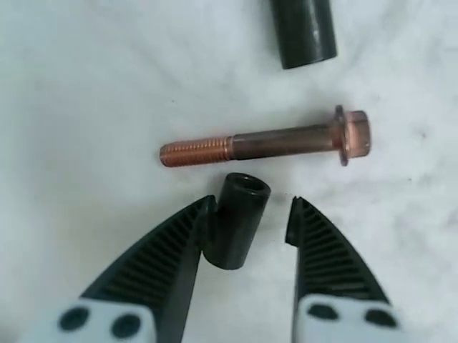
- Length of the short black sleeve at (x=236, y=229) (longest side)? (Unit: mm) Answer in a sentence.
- The physical length of the short black sleeve at (x=236, y=229) comes to roughly 39 millimetres.
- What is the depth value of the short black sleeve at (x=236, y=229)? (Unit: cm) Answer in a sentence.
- The short black sleeve at (x=236, y=229) lies at roughly 12.4 centimetres from the camera.
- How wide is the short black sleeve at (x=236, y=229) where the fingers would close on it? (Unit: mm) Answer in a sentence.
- The estimated width of the short black sleeve at (x=236, y=229) is 18 millimetres.
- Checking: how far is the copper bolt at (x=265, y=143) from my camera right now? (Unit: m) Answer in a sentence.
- Measured from the camera, the copper bolt at (x=265, y=143) is 0.121 metres away.
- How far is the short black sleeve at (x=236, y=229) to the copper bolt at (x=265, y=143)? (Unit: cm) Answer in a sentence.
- Going straight from the short black sleeve at (x=236, y=229) to the copper bolt at (x=265, y=143) covers 3.5 centimetres.
